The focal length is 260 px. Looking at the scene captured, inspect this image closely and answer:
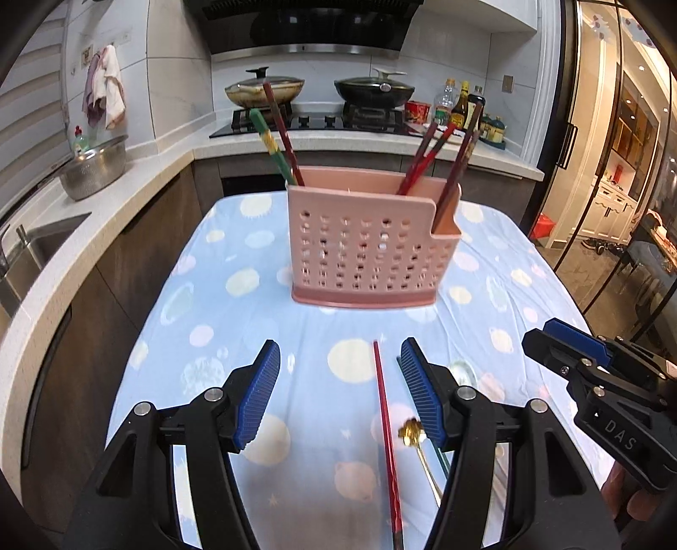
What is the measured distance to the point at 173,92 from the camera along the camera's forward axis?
0.639 metres

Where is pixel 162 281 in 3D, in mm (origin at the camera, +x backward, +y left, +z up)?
(-578, 470, -17)

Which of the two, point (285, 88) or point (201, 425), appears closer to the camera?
point (201, 425)

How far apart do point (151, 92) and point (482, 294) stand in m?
1.031

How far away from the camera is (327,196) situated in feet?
0.713

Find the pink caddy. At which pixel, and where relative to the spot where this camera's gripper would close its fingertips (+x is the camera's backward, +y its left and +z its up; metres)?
(367, 237), offset (-0.117, -0.028, 0.070)

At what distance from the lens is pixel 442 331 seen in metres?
0.291

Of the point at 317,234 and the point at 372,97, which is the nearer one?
the point at 317,234

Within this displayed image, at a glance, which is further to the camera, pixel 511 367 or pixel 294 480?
pixel 511 367

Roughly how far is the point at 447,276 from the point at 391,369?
0.182 meters

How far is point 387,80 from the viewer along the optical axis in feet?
2.576

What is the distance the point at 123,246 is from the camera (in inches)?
16.09

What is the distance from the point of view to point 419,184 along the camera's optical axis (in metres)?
0.271

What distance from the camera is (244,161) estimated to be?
72.9cm

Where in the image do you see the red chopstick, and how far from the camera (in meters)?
(386,427), 0.206 meters

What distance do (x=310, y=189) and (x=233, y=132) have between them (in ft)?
2.494

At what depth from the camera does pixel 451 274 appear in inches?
14.49

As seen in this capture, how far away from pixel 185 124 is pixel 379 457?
118.4cm

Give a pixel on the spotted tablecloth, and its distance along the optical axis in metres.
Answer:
(202,296), 0.306 metres

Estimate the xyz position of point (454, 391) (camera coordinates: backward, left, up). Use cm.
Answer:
(-7.7, -3.9, -4.0)
